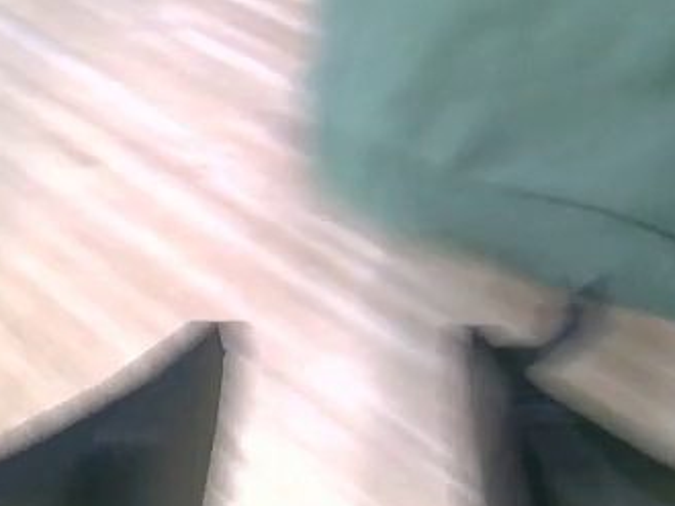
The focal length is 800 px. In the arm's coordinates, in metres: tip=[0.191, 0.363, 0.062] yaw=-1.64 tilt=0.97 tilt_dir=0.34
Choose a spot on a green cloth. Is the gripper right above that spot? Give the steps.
Green cloth: at (665, 19)
Going straight down, the gripper lands at: (453, 325)
Offset right in the picture ≈ 0.051 m
Offset up in the picture ≈ 0.065 m
Picture right, in the arm's axes = (cos(yaw), sin(yaw)) = (cos(-1.64), sin(-1.64)) = (-0.069, -0.998)
Picture up, in the arm's axes = (-sin(yaw), cos(yaw)) = (0.998, -0.069)
Move = offset right × picture right + offset up × picture up = 0.051 × (-0.069, -0.998) + 0.065 × (0.998, -0.069) = (0.061, -0.055) m
Goal = tip + move = (0.191, 0.363) + (0.061, -0.055) = (0.252, 0.308) m
Distance to move = √(0.061² + (-0.055)²) = 0.082 m
Lined up (within 0.02 m)? 0.082 ≥ 0.02, so no
